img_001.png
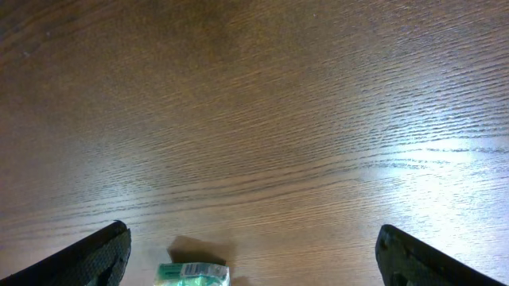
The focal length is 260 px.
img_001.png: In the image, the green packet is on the left.
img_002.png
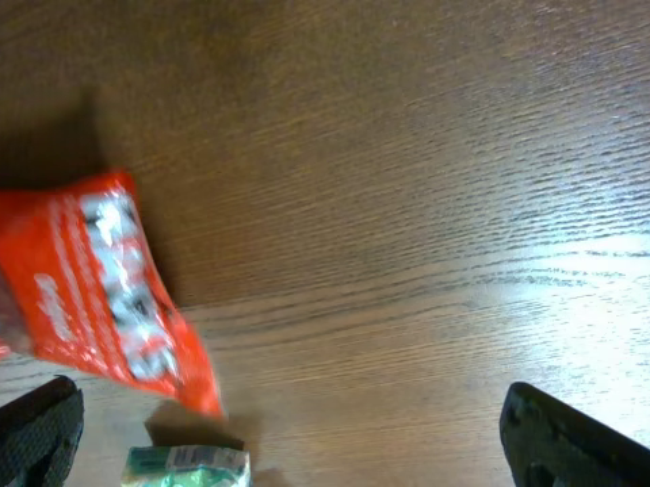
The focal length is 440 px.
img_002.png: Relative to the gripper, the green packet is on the left.
